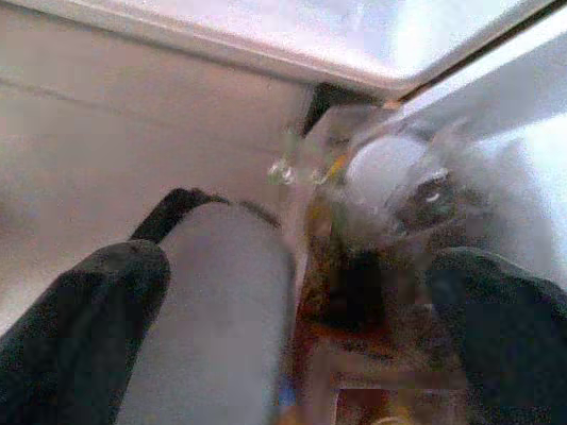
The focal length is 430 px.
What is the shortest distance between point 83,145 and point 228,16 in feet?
0.746

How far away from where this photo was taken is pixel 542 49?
224mm

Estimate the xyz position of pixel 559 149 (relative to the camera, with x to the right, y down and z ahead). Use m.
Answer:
(0.165, -0.038, 0.266)

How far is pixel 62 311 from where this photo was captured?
0.065 metres

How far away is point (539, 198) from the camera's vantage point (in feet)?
0.892

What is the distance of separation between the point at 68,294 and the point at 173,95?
47.0 cm

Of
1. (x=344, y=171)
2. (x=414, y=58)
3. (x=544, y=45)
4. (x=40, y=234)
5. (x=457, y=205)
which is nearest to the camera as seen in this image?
(x=544, y=45)

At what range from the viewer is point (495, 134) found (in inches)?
12.41

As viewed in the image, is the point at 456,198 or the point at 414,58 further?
the point at 414,58

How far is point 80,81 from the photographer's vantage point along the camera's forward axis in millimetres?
488

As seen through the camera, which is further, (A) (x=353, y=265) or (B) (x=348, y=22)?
(B) (x=348, y=22)

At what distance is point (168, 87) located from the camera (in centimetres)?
50.1

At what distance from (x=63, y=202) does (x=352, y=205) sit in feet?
1.171

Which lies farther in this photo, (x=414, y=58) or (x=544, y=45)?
(x=414, y=58)

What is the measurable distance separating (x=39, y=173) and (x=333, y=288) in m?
0.376

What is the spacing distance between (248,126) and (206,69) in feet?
0.270

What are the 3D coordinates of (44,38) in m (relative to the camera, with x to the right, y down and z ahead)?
(-0.273, -0.199, 0.477)

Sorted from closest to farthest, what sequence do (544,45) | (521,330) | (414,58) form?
1. (521,330)
2. (544,45)
3. (414,58)

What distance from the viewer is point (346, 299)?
1.053 feet

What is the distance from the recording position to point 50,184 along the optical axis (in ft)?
1.619

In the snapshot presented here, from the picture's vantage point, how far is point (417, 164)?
323mm

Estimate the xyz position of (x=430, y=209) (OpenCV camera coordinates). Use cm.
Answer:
(9.6, -0.2, 28.9)

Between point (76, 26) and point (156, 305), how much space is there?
495 millimetres
